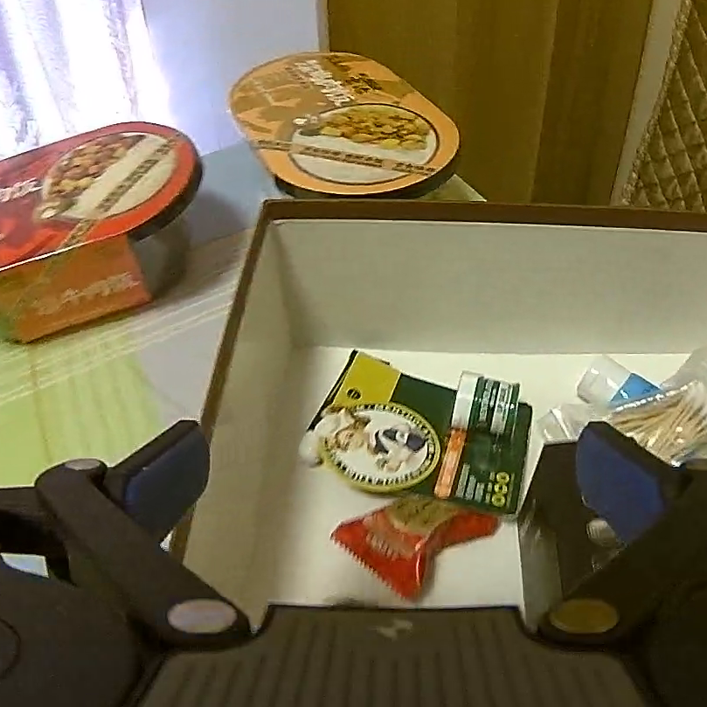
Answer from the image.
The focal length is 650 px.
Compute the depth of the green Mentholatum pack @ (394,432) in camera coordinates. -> around 34.7 cm
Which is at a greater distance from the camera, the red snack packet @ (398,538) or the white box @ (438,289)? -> the white box
